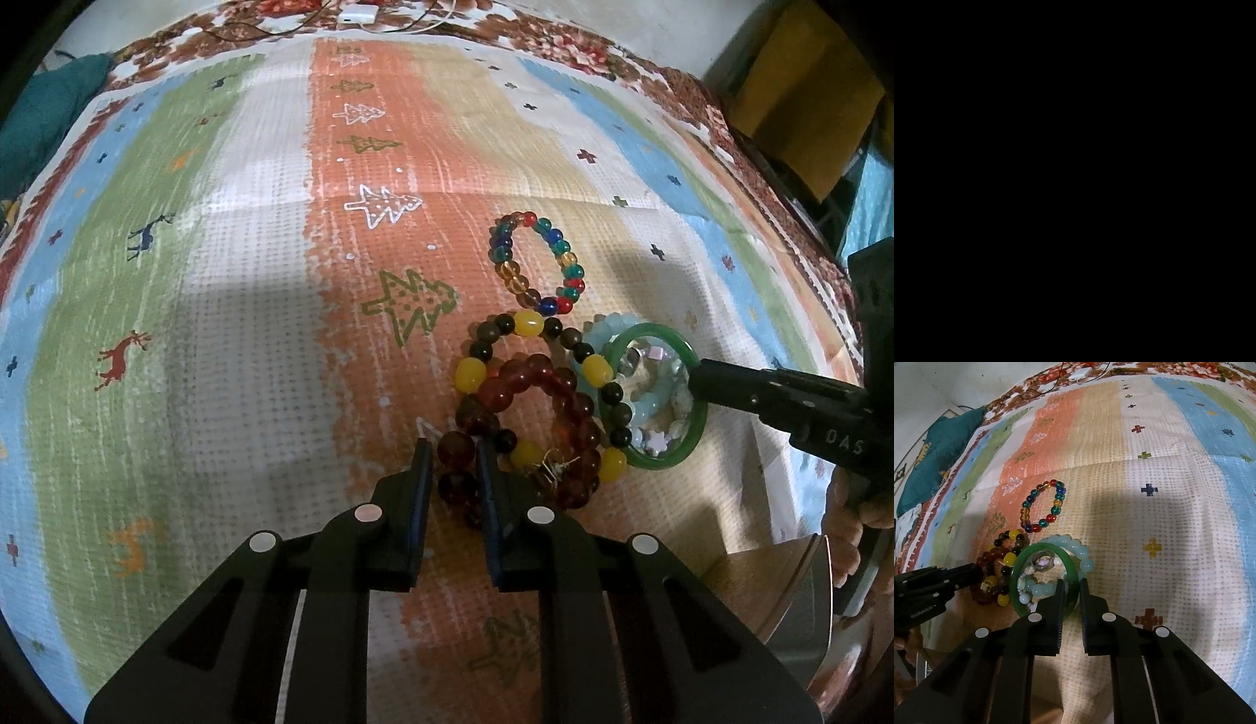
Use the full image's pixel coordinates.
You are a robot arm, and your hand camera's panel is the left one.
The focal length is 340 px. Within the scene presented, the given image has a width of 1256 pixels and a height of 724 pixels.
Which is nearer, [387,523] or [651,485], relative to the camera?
[387,523]

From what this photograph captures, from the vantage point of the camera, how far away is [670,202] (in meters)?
0.267

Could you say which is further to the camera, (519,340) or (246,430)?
(519,340)

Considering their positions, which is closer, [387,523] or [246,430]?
[387,523]

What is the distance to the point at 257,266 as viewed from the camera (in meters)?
0.137

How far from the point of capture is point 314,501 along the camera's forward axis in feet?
0.344

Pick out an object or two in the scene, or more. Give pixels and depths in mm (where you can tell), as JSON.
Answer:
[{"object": "dark red bead bracelet", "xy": [536, 383]}, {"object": "multicolour bead bracelet", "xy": [503, 244]}, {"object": "striped cloth", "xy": [223, 334], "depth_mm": 121}, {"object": "black-and-yellow bead bracelet", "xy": [528, 325]}]

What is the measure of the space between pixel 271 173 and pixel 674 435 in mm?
273

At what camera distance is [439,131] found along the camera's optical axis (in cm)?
21.9

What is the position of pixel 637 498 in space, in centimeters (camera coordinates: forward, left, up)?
(13.5, -8.6, -6.1)

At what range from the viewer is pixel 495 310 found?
6.20 inches

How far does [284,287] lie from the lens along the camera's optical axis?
0.137 metres

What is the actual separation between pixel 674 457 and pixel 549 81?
20.45 inches

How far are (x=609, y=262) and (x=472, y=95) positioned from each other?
23.6 cm

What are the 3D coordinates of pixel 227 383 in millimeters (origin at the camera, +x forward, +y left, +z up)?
(113, 88, -6)

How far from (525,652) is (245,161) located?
0.994 feet

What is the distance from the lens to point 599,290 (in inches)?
7.22

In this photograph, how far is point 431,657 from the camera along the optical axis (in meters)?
0.089
